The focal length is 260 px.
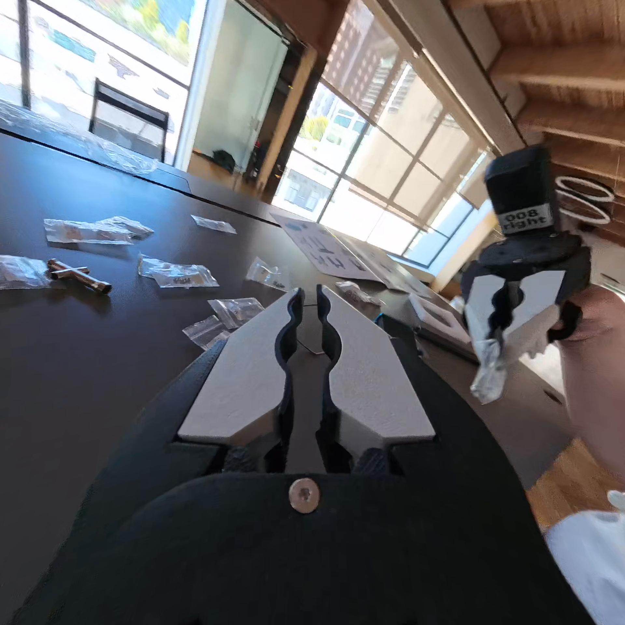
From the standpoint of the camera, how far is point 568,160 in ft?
13.915

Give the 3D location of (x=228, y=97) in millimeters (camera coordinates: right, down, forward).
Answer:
(-829, -2122, 2584)

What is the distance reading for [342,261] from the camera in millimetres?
586

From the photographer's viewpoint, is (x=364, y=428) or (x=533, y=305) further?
(x=533, y=305)

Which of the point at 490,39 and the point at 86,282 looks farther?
the point at 490,39

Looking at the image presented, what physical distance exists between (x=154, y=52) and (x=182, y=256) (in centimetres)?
342.1

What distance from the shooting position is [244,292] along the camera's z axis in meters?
0.308

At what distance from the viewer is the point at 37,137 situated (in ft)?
1.241

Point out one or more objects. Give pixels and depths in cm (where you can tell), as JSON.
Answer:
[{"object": "printed sheet", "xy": [331, 250], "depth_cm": 62.0}, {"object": "crumpled bag", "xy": [488, 368], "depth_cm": 18.9}, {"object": "dark table", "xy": [84, 355], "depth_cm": 16.3}, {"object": "metal T-shaped wrench", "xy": [79, 275], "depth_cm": 20.3}, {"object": "white box", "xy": [436, 318]}]

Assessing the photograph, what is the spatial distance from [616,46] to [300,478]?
15.810ft

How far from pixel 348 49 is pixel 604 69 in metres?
2.629

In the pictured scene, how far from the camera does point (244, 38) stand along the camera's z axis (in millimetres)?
2393

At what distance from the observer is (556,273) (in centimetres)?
21.2

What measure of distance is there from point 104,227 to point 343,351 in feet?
1.004

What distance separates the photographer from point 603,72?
268.4 cm

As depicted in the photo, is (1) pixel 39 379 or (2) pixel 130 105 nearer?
(1) pixel 39 379

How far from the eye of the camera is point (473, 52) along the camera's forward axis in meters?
2.921

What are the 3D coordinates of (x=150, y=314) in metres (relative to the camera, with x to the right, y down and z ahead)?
(-0.132, 0.002, 0.214)
